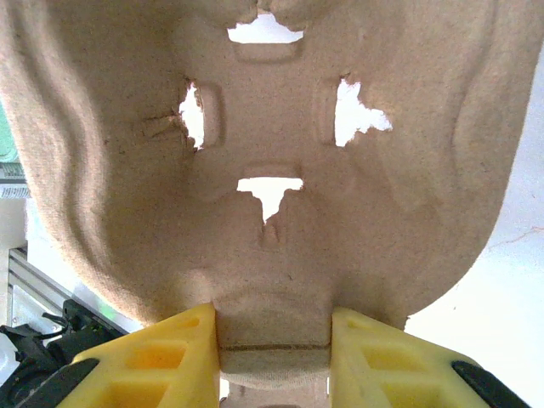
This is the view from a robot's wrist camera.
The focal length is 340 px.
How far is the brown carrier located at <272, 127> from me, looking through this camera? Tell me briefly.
The camera sees the brown carrier located at <272, 127> at a depth of 10.8cm.
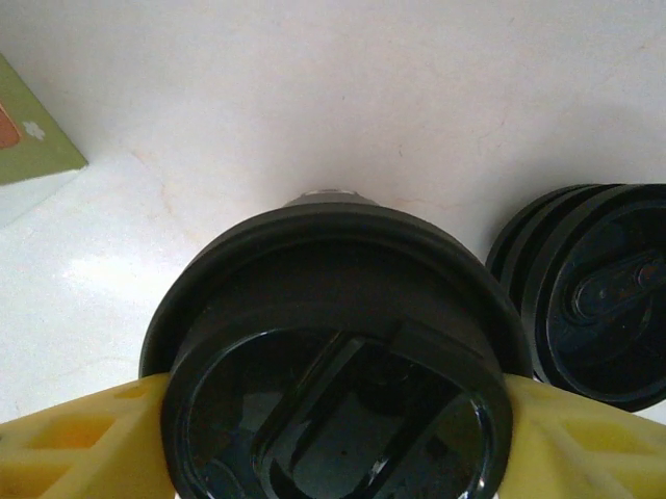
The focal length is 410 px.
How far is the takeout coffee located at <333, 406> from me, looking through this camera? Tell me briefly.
The camera sees the takeout coffee located at <333, 406> at a depth of 7.7cm.
